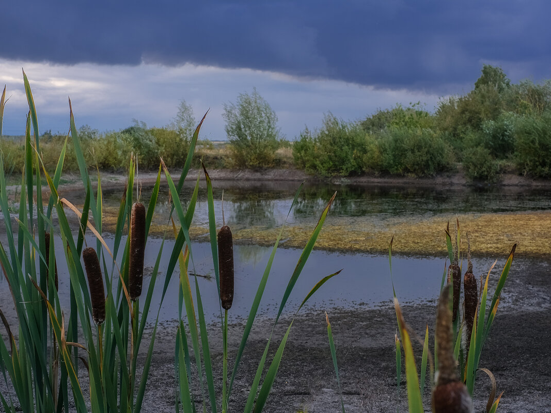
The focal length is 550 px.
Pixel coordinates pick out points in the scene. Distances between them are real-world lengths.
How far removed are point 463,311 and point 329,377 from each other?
1.80 metres

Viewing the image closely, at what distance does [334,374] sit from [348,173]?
16.9 metres

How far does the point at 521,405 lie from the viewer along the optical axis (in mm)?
2412

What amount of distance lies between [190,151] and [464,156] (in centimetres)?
1749

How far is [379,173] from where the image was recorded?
19.0m

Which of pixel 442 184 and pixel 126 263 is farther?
pixel 442 184

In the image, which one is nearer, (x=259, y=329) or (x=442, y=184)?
(x=259, y=329)

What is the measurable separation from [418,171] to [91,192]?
57.5ft

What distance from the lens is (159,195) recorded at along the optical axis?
15.0 metres

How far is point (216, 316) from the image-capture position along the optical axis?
3981mm

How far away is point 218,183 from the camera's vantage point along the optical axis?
19081 mm

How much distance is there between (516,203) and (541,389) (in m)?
9.24

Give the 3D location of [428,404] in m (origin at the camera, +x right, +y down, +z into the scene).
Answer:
(0.70, 0.90, 2.49)

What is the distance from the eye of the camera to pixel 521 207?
1018cm

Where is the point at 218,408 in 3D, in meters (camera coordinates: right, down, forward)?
(-0.27, 0.95, 2.57)

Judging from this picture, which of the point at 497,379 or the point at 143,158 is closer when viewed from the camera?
the point at 497,379

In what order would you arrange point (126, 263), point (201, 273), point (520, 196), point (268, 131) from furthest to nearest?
point (268, 131)
point (520, 196)
point (201, 273)
point (126, 263)

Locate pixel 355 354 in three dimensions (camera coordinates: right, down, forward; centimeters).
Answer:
(44, 83, 305)

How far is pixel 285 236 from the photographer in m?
7.21

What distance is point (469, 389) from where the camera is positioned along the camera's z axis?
110 cm

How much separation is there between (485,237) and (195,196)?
6.41 metres

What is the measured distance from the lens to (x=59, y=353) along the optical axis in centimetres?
131

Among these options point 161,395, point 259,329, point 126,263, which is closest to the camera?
point 126,263
